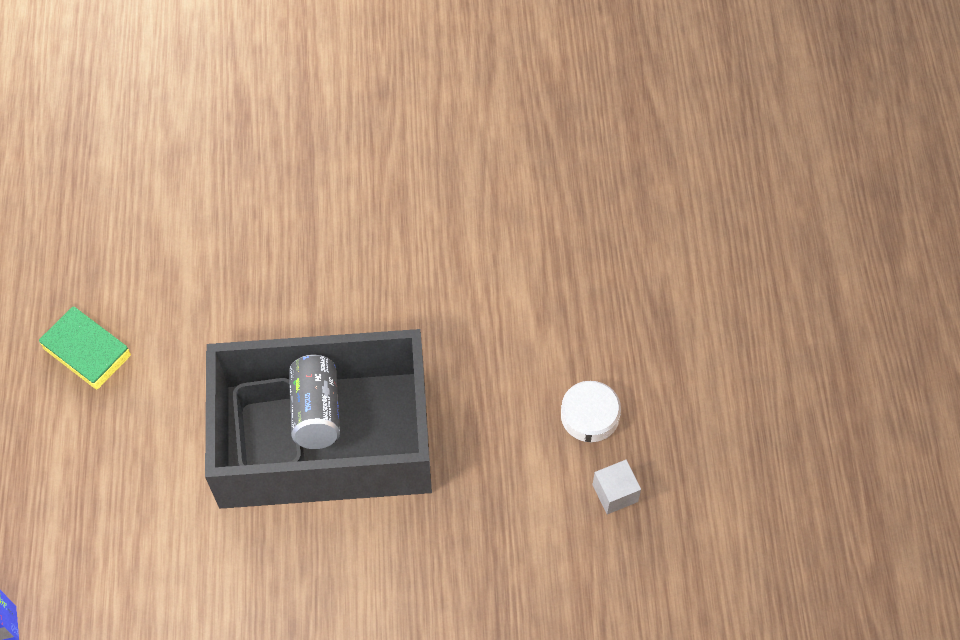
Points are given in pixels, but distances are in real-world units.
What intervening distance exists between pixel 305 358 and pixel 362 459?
0.178 metres

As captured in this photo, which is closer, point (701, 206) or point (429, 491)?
point (429, 491)

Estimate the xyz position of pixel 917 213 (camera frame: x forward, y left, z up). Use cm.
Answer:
(231.4, -68.1, 16.6)

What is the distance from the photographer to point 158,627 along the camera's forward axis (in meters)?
2.013

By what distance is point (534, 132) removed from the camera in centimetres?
238.7

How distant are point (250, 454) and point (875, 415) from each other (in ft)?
2.964

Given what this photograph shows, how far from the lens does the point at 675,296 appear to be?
7.373ft

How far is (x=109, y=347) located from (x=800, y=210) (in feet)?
3.521

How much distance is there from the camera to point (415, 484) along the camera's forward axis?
6.782ft

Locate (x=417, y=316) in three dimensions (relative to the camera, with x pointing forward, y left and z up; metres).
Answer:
(2.233, 0.094, 0.005)

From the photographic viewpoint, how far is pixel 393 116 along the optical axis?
2.403m

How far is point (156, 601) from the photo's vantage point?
203.0 cm

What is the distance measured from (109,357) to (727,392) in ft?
2.968

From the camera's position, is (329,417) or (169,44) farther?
(169,44)

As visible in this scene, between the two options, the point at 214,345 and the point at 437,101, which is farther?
the point at 437,101

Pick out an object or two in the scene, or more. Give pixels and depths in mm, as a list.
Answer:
- block (616, 487): 2053 mm
- can (590, 411): 2121 mm

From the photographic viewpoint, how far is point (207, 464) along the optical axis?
1994mm

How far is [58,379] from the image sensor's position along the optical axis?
2186mm
